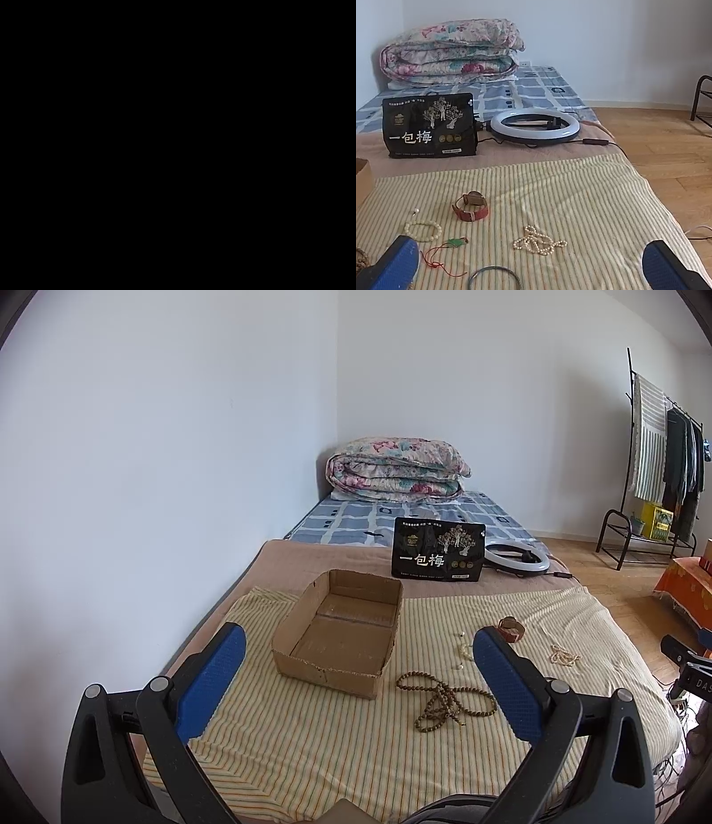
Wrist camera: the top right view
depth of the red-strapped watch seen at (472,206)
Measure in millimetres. 470
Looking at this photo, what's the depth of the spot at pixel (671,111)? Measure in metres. 1.999
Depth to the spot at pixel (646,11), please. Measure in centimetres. 167.6
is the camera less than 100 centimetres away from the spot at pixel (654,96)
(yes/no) No.
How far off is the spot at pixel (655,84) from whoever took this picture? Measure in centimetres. 194.0
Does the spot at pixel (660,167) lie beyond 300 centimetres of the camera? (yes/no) No.
